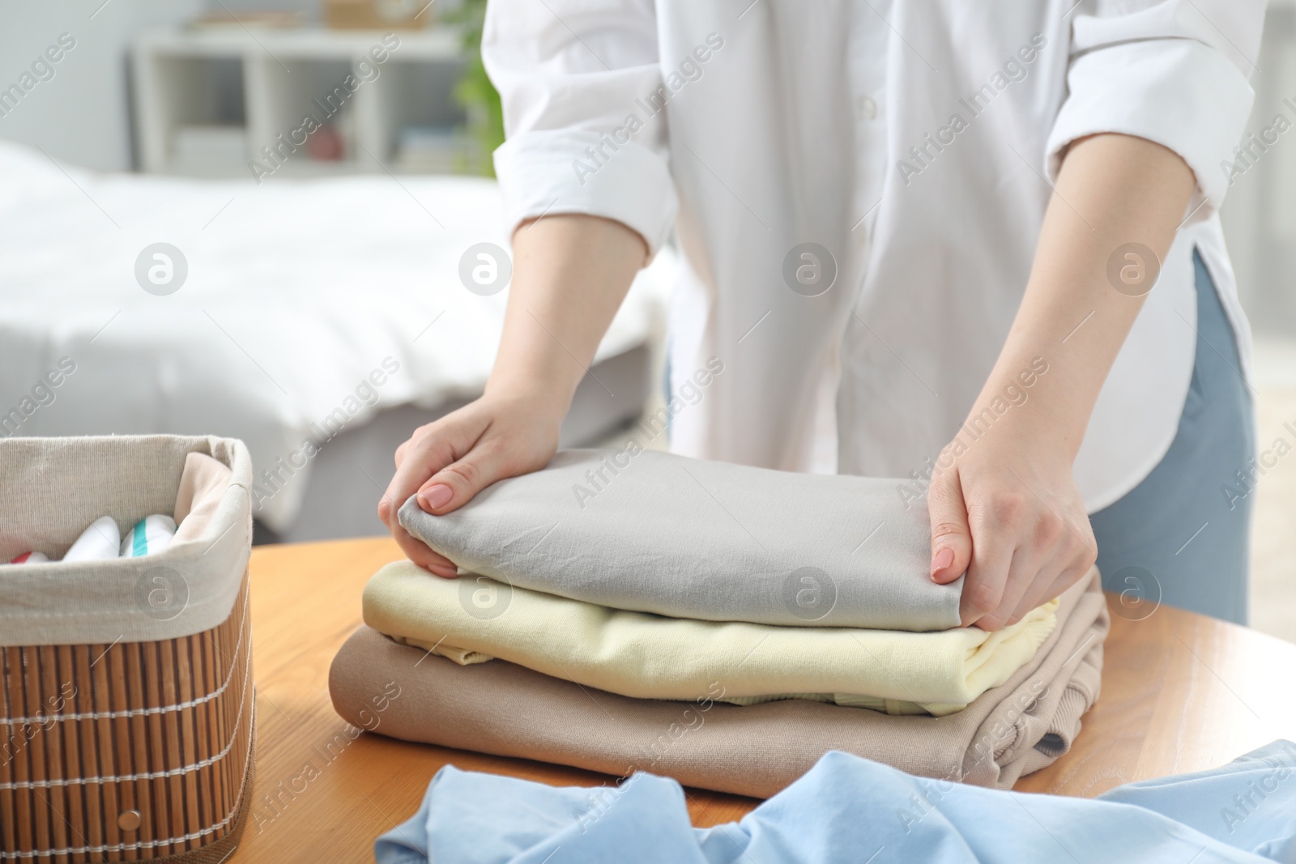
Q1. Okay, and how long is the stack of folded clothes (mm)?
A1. 371

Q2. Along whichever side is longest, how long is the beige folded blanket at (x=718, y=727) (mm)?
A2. 373

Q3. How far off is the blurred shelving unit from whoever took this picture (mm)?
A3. 4698

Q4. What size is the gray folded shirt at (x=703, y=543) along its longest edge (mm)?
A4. 289

